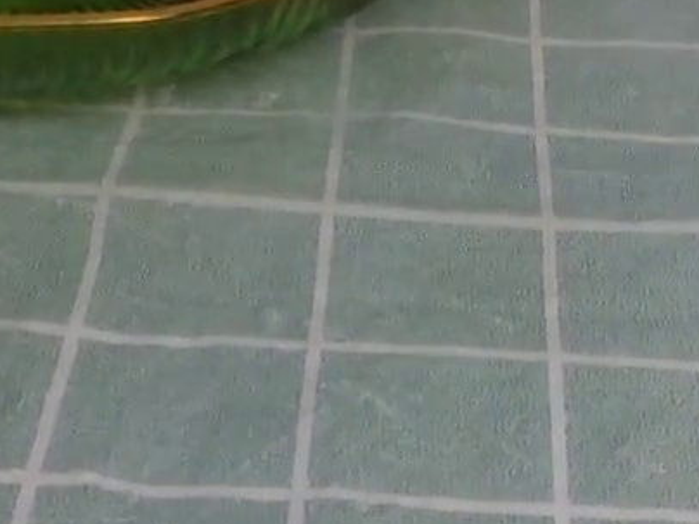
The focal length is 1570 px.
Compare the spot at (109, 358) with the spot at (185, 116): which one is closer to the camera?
Pretty sure it's the spot at (109, 358).

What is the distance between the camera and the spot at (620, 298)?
Close to 12.9 in.

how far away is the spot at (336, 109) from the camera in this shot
I'd estimate 14.9 in.

